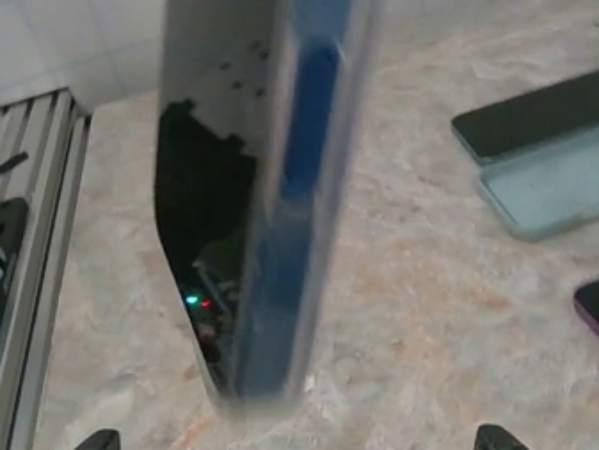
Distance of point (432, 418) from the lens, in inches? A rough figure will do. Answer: Roughly 14 inches from the viewpoint.
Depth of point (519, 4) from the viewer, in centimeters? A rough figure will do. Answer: I'd say 69 centimeters.
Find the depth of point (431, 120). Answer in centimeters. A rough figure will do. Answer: About 57 centimeters from the camera.
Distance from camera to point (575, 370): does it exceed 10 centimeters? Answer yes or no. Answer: yes
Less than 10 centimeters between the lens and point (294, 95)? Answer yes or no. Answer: yes
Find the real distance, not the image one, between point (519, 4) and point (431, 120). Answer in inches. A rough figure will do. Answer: ~8 inches
